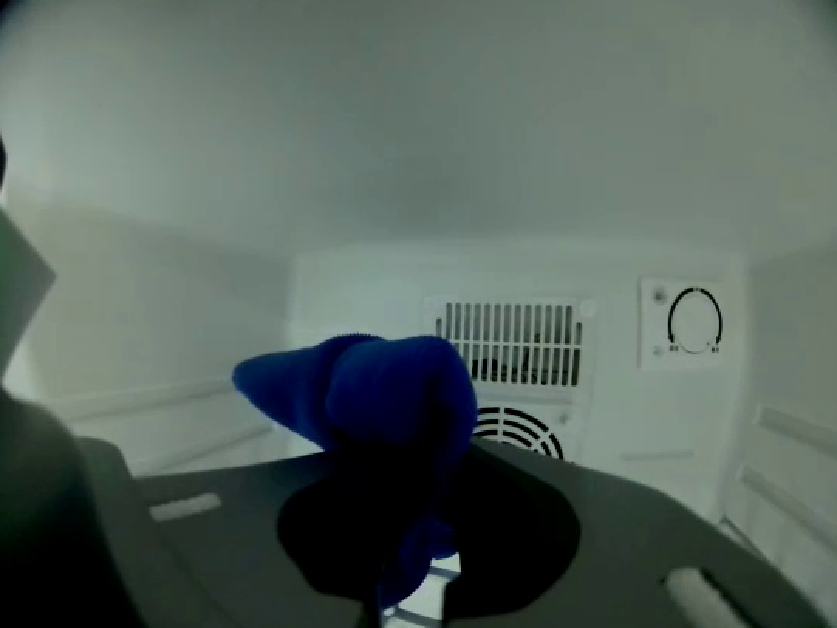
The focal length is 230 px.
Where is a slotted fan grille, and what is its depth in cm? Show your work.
Position in the image: (506, 342)
Endpoints: (507, 384), (508, 303)
Size in pixels = √((508 - 507)² + (384 - 303)²) = 81 px
Physical size ≈ 4.7 cm
Depth = focal length · physical size / size in pixels = 230 · 4.7 / 81 = 13.3 cm
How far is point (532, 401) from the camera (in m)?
0.126
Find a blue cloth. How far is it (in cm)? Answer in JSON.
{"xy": [359, 395], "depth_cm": 7.2}
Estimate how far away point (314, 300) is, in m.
0.169
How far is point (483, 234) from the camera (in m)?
0.128
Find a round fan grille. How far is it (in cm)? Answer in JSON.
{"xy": [503, 424], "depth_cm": 12.4}
